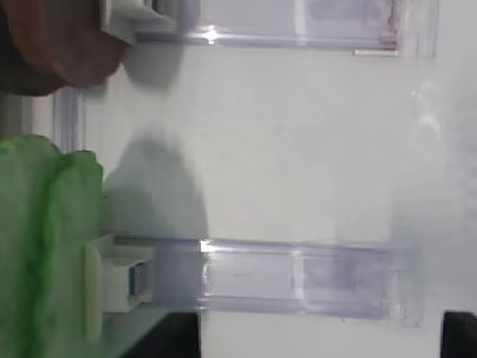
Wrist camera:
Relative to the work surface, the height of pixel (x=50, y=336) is 0.090 metres.
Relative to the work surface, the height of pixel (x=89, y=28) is 0.050 metres.
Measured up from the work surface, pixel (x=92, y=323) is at 0.049 metres.
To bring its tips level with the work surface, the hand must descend 0.178 metres.
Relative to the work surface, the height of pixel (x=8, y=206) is 0.102 metres.
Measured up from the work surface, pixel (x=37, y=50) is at 0.080 metres.
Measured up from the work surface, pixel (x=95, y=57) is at 0.043 metres.
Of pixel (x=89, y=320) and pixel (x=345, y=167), pixel (x=89, y=320) is higher.
